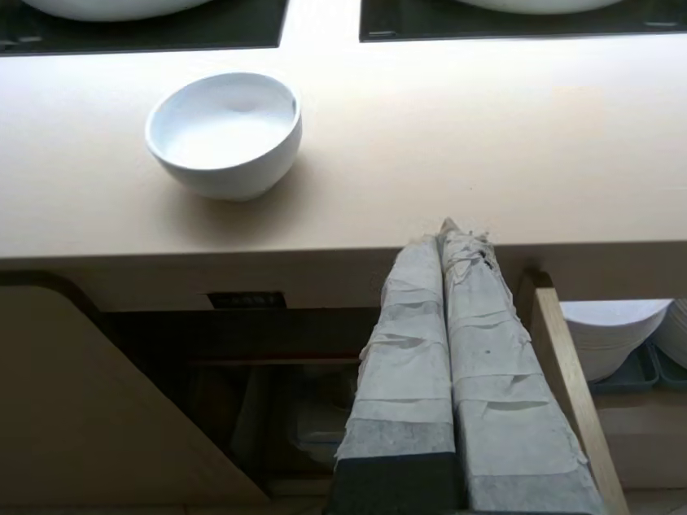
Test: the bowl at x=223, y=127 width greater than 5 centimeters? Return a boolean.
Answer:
True
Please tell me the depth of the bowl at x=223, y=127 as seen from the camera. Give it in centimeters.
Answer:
42.4 centimeters.
